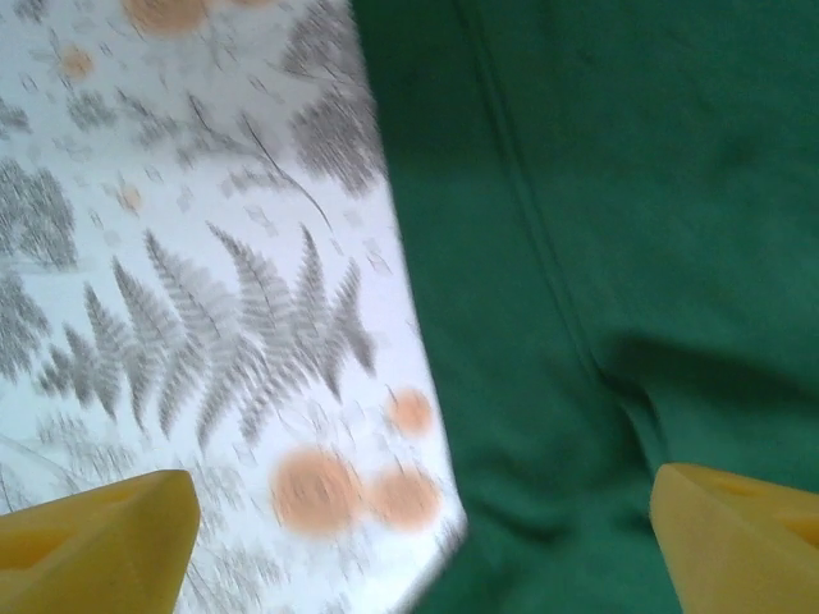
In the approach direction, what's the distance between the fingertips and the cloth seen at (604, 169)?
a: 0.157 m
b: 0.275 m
a: 0.157 m
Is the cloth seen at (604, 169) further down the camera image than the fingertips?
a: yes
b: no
b: no
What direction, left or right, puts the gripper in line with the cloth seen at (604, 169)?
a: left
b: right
b: right
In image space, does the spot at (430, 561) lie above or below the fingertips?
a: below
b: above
a: below
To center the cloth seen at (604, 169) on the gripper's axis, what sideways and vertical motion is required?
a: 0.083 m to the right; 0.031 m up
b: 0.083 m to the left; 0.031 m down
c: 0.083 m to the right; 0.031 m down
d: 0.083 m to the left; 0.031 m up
a: 0.083 m to the right; 0.031 m up
